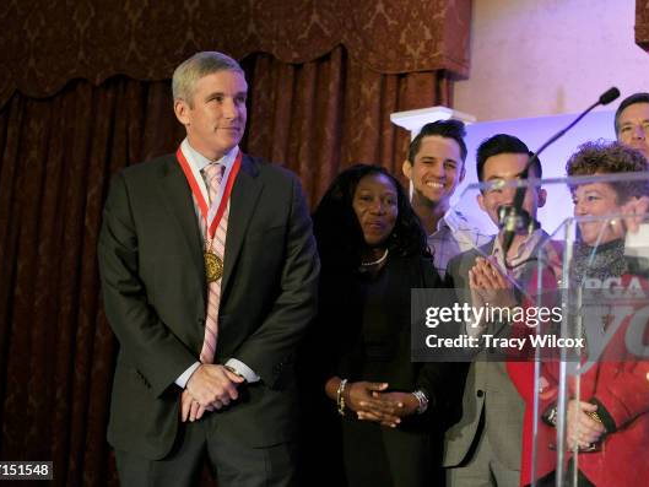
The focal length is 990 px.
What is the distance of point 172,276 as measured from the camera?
8.83 ft

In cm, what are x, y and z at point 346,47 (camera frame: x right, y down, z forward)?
(11, -94, 470)

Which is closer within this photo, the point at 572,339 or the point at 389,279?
the point at 572,339

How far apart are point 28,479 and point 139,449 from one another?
3.22m

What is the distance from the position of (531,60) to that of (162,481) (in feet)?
8.80

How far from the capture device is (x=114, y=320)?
2.72m

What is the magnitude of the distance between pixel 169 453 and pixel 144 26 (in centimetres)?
334

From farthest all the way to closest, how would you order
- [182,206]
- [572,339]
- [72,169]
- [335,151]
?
[72,169], [335,151], [182,206], [572,339]

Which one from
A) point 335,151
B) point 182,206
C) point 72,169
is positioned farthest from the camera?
point 72,169

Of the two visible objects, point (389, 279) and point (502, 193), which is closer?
point (502, 193)

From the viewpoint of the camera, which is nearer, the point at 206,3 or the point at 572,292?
the point at 572,292

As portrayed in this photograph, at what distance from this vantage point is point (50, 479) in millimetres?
5405

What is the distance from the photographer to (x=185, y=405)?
261cm

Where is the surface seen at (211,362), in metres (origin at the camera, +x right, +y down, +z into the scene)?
(-0.31, 0.32, 2.68)

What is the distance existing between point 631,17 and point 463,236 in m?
2.42

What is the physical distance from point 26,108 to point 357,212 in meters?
3.41

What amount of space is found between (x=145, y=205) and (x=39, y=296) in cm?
312

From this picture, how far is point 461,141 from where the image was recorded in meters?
3.58

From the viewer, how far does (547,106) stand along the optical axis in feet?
14.2

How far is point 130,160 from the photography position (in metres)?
5.44

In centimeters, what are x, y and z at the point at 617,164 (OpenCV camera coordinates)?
(70, -19, 233)

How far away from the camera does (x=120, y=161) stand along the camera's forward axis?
18.0ft

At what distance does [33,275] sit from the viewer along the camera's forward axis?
5756mm
